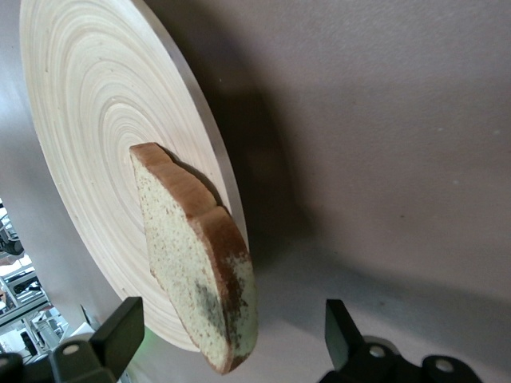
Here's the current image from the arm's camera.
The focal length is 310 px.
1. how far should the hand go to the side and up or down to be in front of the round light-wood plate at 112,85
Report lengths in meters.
0.096 to the left; 0.131 up
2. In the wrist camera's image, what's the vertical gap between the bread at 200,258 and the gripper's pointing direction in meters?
0.031 up
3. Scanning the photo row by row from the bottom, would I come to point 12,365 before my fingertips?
yes
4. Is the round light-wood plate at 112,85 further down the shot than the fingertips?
no
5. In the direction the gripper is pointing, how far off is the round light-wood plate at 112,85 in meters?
0.081
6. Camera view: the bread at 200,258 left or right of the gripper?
left
